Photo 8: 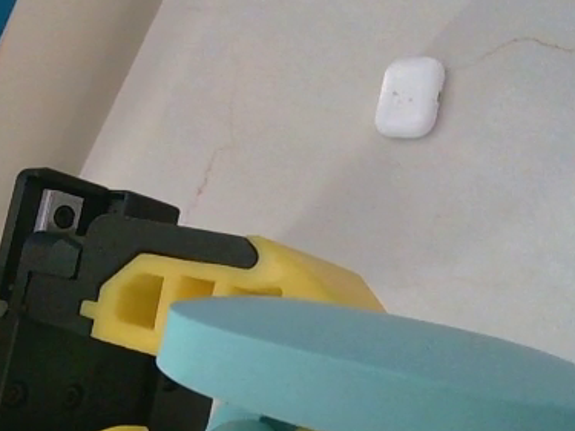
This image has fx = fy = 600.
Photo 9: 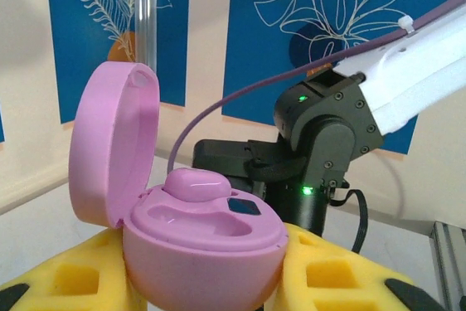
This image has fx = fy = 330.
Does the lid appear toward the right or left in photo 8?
Right.

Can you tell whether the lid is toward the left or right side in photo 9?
Left.

